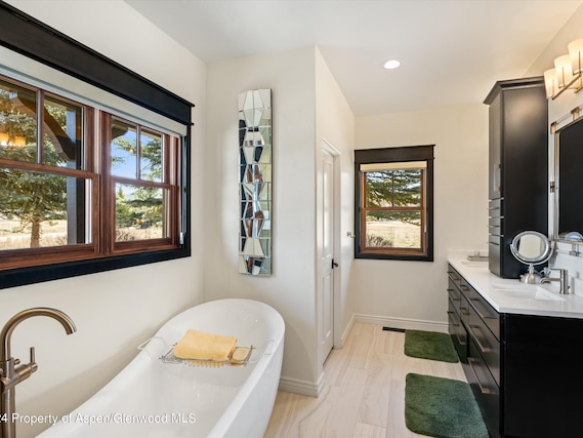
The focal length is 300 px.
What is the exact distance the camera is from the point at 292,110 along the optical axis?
7.94 feet

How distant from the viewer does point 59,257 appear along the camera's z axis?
5.46ft

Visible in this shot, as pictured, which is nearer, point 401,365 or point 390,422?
point 390,422

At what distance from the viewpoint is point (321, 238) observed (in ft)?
8.42

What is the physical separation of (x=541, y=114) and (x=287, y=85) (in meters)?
2.03

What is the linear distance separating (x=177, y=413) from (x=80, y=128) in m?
1.78

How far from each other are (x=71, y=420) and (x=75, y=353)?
1.43 ft

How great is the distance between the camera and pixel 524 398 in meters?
1.63

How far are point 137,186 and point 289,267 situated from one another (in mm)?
1280

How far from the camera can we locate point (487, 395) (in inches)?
76.1

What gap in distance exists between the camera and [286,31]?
220 cm

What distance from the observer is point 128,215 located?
6.96ft

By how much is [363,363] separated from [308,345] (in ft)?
2.83

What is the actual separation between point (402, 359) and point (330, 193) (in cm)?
182

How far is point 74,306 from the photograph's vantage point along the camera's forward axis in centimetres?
165

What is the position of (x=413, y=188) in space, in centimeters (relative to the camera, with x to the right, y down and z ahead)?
(159, -40, 386)

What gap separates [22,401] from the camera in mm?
1417

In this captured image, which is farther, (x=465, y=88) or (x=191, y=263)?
(x=465, y=88)

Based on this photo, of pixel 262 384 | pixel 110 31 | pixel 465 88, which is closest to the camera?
pixel 262 384

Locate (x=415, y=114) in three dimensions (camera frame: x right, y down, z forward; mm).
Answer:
(1577, -1326, 3763)

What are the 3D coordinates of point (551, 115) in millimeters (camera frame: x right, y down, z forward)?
(2003, -795, 2255)

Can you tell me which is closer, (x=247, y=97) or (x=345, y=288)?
(x=247, y=97)

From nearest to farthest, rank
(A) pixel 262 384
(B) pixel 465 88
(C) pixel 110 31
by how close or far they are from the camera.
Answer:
(A) pixel 262 384 → (C) pixel 110 31 → (B) pixel 465 88
